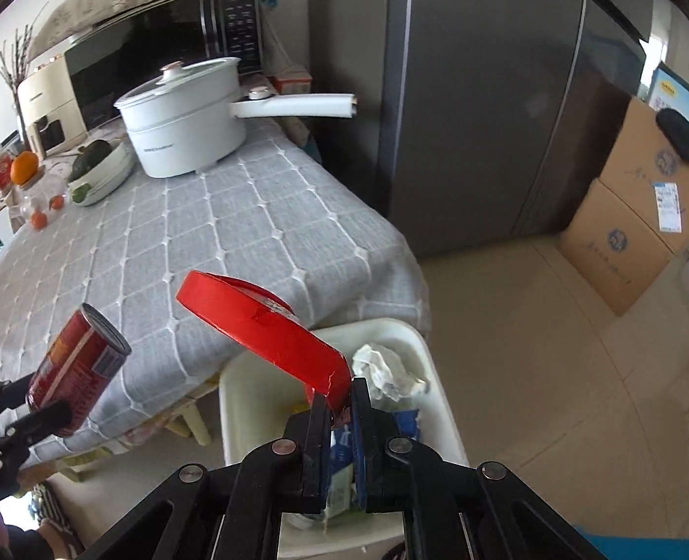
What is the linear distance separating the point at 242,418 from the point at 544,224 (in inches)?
37.69

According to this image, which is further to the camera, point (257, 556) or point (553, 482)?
point (553, 482)

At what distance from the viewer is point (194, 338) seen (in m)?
0.259

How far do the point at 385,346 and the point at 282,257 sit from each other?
0.513 ft

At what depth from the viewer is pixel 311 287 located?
0.297 meters

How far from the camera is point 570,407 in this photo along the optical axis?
0.498 metres

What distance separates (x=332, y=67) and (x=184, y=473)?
0.806m

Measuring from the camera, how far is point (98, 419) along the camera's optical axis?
21.5 cm

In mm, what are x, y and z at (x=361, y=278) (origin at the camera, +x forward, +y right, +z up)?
(314, 18, 2)

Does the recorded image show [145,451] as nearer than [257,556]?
No

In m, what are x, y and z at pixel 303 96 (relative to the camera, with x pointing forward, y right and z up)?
(0.418, -0.064, 0.298)

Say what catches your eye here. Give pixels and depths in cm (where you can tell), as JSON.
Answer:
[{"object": "crumpled tissue", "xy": [383, 366], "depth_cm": 30.0}, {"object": "grey checked cloth", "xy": [192, 241], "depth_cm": 35.0}, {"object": "white pot", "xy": [187, 113], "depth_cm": 37.3}, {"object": "dark fridge", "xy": [486, 113], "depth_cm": 44.9}, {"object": "dark squash", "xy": [94, 155]}, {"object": "white trash bin", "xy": [241, 407], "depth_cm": 29.1}]

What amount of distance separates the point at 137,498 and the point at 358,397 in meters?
0.618

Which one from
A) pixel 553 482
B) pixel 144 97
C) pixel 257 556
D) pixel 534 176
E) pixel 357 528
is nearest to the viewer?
pixel 257 556

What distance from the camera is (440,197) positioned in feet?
1.895

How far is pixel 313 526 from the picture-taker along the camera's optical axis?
25.9 cm

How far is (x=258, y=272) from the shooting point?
311 millimetres

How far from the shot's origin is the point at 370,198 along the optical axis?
639 mm
